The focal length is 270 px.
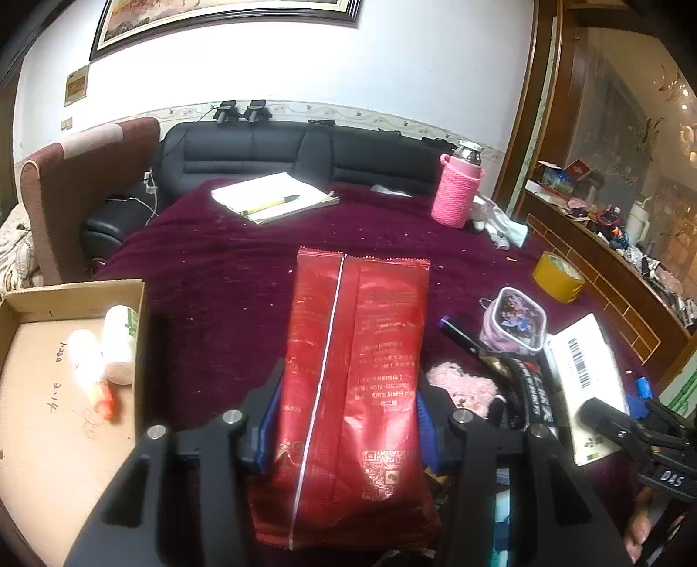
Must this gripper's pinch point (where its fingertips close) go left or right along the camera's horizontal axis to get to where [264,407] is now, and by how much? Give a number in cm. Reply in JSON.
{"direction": "left", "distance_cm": 2.8}

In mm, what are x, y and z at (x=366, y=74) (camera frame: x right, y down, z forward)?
(111, -1281, 1176)

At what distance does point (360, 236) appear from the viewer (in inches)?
15.82

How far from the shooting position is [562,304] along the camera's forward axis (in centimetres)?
37.1

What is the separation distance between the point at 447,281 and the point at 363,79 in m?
1.50

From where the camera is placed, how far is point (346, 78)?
46.66 inches

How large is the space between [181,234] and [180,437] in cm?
33.1

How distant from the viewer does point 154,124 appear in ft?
3.50

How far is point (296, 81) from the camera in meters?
1.16

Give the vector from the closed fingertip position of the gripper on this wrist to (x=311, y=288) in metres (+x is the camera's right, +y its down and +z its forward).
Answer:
(-0.017, -0.037, 0.000)

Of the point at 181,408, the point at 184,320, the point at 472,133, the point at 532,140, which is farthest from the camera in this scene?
the point at 472,133

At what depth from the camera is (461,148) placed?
44.3cm

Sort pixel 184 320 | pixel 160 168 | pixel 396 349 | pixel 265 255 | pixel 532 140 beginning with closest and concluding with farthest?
pixel 396 349, pixel 184 320, pixel 265 255, pixel 160 168, pixel 532 140

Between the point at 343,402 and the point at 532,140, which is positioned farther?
the point at 532,140

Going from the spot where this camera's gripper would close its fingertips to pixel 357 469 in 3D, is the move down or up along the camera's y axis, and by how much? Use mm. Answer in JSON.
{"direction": "down", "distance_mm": 27}

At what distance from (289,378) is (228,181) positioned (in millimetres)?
561

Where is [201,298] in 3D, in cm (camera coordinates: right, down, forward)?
(-14.6, 0.5, 24.0)

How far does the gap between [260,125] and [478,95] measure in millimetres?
1403

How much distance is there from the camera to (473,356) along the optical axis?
0.24 metres

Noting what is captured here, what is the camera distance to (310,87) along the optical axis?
119.7 centimetres

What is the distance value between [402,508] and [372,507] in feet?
0.04

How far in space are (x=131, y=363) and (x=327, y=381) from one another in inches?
5.69

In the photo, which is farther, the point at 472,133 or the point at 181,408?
the point at 472,133

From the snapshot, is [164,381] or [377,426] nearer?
[377,426]

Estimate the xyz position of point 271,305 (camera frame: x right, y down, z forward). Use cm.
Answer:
(-7.4, 1.1, 25.3)

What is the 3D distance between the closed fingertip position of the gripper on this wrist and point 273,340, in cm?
10.9

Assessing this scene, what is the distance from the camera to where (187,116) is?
1149mm
